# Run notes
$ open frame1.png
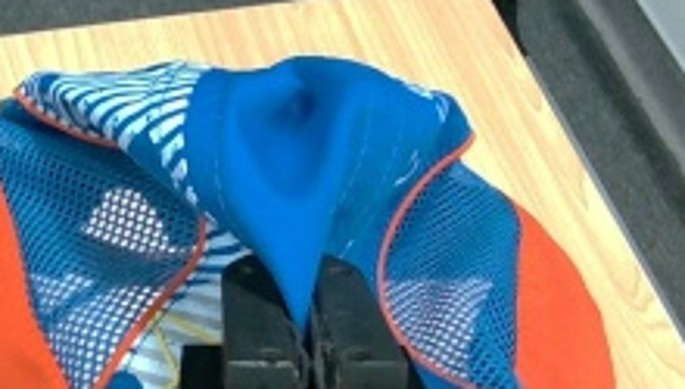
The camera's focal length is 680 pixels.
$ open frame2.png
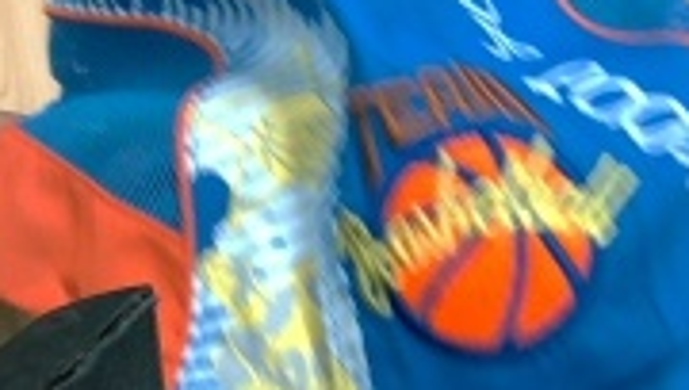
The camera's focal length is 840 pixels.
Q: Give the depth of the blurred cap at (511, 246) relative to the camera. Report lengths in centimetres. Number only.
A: 12.1
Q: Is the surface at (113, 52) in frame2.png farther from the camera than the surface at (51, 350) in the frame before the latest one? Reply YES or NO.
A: YES
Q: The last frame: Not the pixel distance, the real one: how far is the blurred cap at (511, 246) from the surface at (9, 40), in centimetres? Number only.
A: 40.6
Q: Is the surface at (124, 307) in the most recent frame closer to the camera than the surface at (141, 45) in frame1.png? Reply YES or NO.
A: YES
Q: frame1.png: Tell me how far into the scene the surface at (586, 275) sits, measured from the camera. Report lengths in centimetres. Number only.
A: 49.9
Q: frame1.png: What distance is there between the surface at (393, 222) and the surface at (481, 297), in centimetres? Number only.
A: 2.4
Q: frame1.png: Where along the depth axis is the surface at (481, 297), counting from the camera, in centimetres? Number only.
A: 14.1
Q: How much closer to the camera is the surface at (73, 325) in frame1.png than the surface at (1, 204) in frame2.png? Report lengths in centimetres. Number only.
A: 9.8
